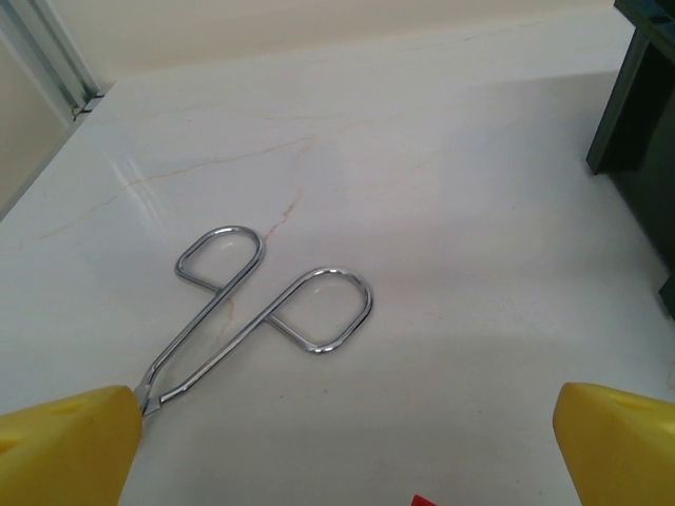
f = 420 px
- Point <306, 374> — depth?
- approximately 0.173 meters
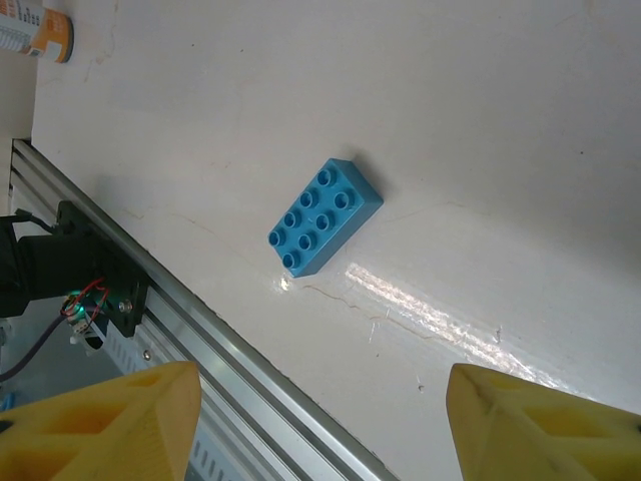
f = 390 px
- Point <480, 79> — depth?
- approximately 0.172 meters
